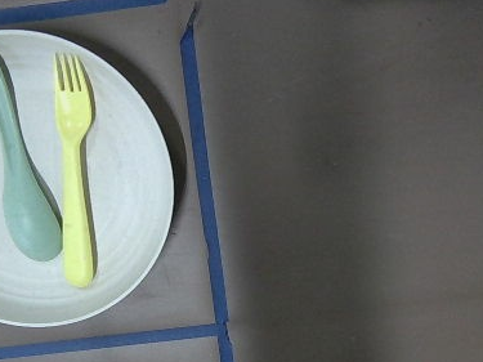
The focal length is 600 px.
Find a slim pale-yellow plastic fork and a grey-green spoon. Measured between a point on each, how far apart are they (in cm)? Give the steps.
Slim pale-yellow plastic fork: pixel (74, 94), depth ≈ 39.1 cm
Grey-green spoon: pixel (31, 219), depth ≈ 41.9 cm
Difference across the image ≈ 8.9 cm
Depth difference = 41.9 - 39.1 = 2.8 cm
Straight-line distance = sqrt(difference across the image^2 + depth difference^2) = sqrt(8.9^2 + 2.8^2) = 9.3 cm
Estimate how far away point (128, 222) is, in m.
0.425
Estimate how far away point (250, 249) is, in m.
0.431
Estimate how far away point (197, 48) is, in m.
0.396
